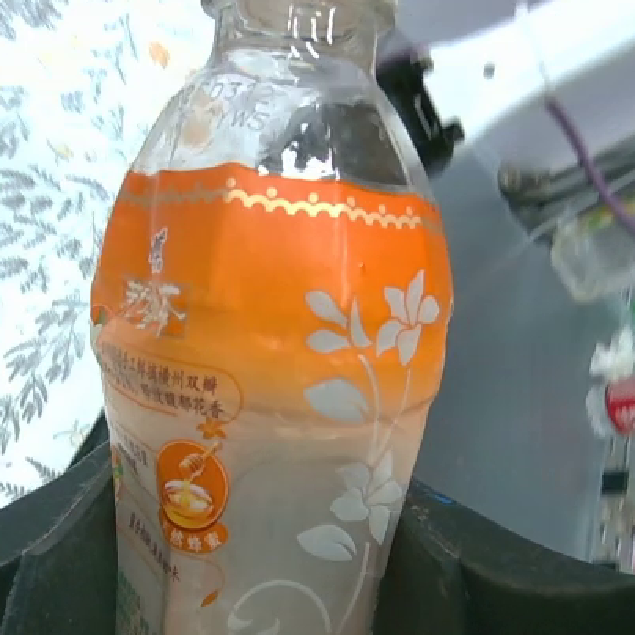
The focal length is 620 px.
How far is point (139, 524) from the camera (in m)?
0.10
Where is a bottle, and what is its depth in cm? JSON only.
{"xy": [271, 289], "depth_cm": 7.8}
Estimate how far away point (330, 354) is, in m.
0.08
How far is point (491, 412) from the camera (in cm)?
58.3
